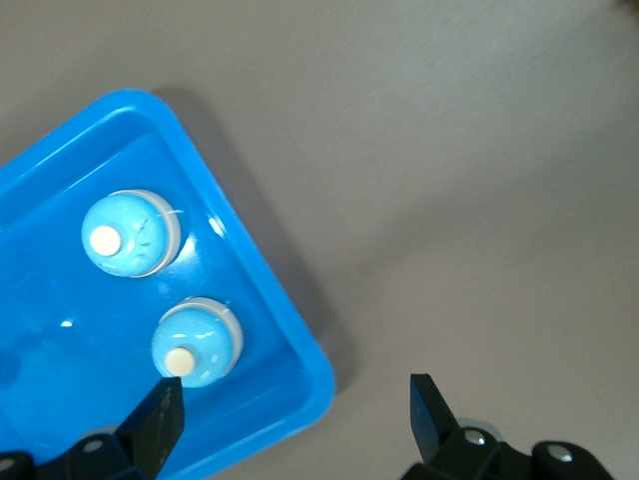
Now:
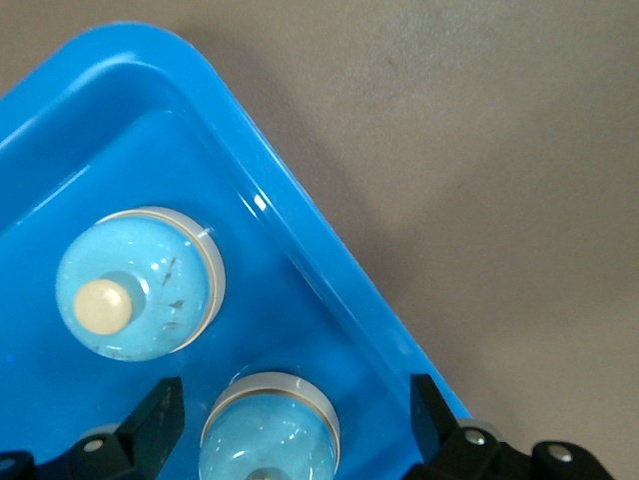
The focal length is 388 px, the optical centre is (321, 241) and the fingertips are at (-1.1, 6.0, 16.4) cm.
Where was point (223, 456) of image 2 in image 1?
[166, 335]
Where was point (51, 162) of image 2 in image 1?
[85, 159]
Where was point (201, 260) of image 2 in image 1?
[164, 223]
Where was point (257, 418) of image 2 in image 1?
[189, 319]
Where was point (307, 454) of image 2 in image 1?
[215, 344]
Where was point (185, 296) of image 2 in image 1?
[151, 241]
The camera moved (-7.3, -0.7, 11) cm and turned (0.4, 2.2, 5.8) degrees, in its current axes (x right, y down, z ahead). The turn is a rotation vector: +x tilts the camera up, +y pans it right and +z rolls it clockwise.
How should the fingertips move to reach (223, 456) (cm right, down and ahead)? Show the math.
Match in image 1: (166, 335)
Lens distortion: small
Without the rotation = (166, 335) rotated by (-0.4, -2.2, -5.8) degrees = (159, 356)
Shift in y = 356 - 456 = -100 px
Pixels from centre = 356 - 241 = 115 px
Depth = (focal length * move down - pixels from centre * move ahead) / shift = (388 * (-0.7) - 115 * 11) / (-100) = (-271.6 - 1265) / (-100) = -1536.6 / (-100) = 15.4 cm
Right of the camera = (x - centre x) * depth / focal length = (223 - 321) * 15.4 / 388 = -3.9 cm
Down from the camera = (y - centre y) * depth / focal length = (456 - 241) * 15.4 / 388 = 8.5 cm
Offset = (right, down, depth) - fingertips = (-3.9, 8.5, 15.4) - (-1.1, 6.0, 16.4) = (-2.8, 2.5, -1.0) cm
Is that point where the fingertips would close? no
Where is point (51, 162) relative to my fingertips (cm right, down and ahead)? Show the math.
Match in image 1: (85, 159)
Lens distortion: small
Without the rotation = (85, 159) rotated by (-0.4, -2.2, -5.8) degrees = (57, 185)
Shift in y = 185 - 162 = 23 px
Pixels from centre = 185 - 241 = -56 px
Depth = (focal length * move down - pixels from centre * move ahead) / shift = (388 * (-0.7) - (-56) * 11) / 23 = (-271.6 - (-616)) / 23 = 344.4 / 23 = 15.0 cm
Right of the camera: about -10.6 cm
Down from the camera: about -3.1 cm
Offset = (right, down, depth) - fingertips = (-10.6, -3.1, 15.0) - (-1.1, 6.0, 16.4) = (-9.5, -9.1, -1.4) cm
Is that point where the fingertips would close? no
